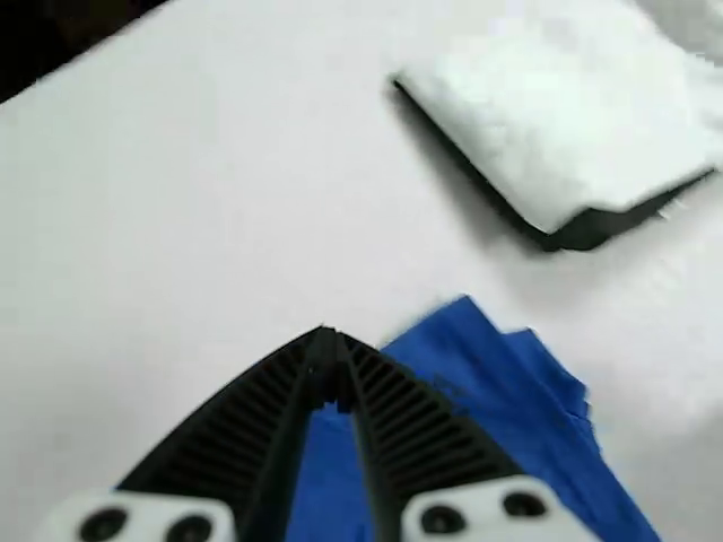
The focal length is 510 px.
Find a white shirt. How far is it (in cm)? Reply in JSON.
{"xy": [565, 102], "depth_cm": 27.1}
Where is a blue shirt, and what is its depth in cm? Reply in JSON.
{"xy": [510, 419], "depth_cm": 27.1}
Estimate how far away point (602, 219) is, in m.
0.26
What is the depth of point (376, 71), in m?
0.33
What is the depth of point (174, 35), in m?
0.34
